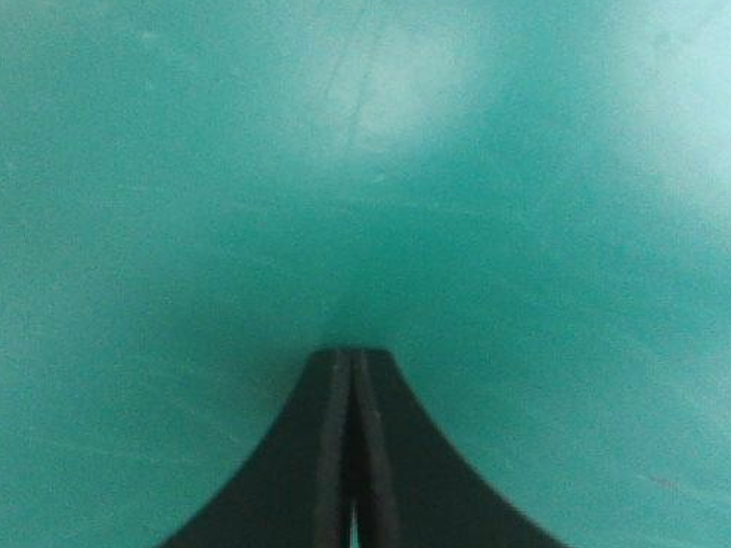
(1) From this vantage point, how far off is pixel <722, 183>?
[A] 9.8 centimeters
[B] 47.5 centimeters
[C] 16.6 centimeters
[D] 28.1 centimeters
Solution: A
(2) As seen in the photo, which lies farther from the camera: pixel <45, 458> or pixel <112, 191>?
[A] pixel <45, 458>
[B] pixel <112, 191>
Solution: A
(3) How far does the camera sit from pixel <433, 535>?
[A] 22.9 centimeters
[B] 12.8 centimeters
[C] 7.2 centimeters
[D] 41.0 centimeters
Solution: C
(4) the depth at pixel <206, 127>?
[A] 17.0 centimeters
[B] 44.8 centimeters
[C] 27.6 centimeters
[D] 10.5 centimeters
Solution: D
